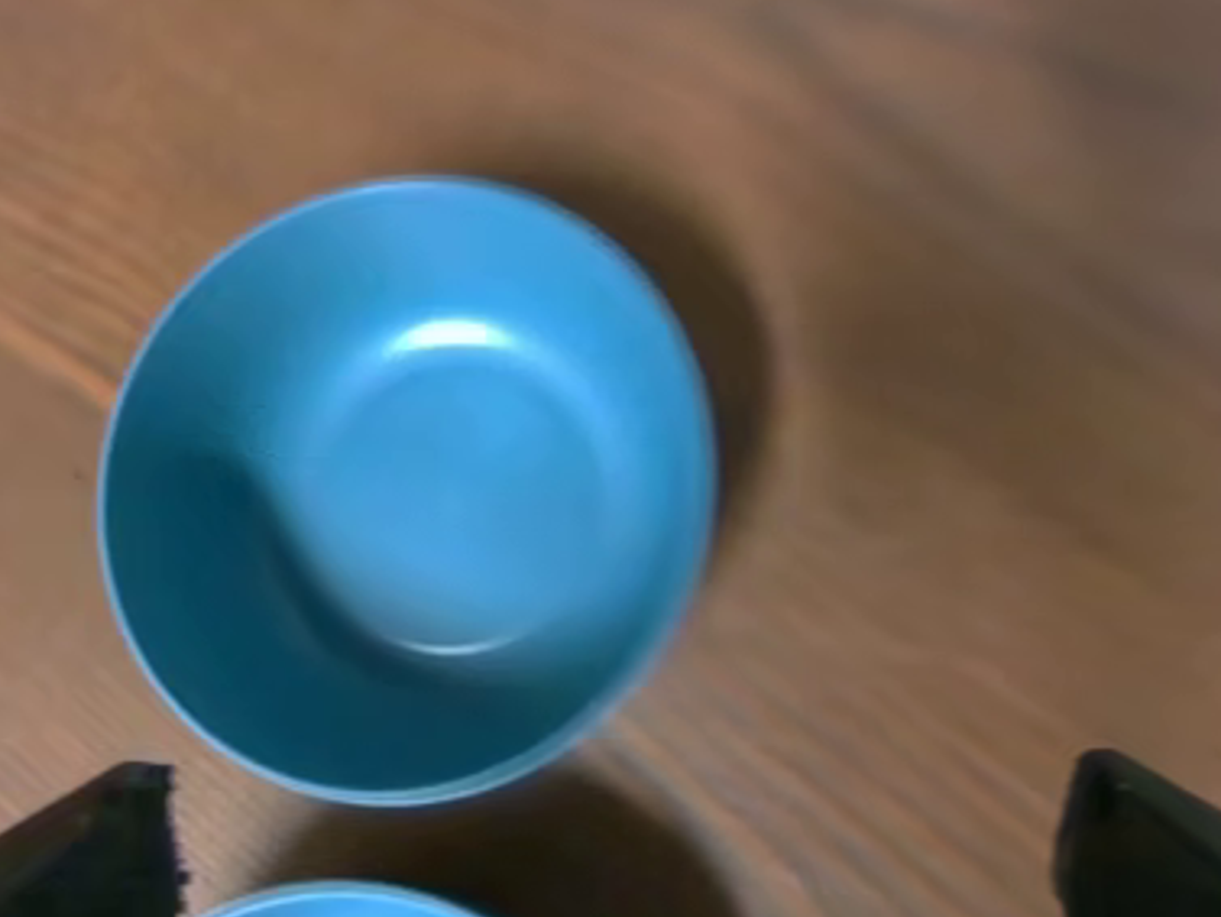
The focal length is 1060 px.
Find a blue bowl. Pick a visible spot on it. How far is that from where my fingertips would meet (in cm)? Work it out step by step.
Where the fingertips would meet: at (587, 816), depth ≈ 9.5 cm
Blue bowl: at (406, 468), depth ≈ 34.4 cm
Forward = object depth − fingertip depth = 34.4 − 9.5 = 24.9 cm
Right of the fingertips ≈ -6.1 cm
Down from the fingertips ≈ -2.6 cm
Distance = √(forward² + right² + down²) = √(24.9² + (-6.1)² + (-2.6)²) = 25.8 cm
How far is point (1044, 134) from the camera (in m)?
0.344
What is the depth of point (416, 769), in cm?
28.2
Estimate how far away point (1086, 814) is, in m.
0.091
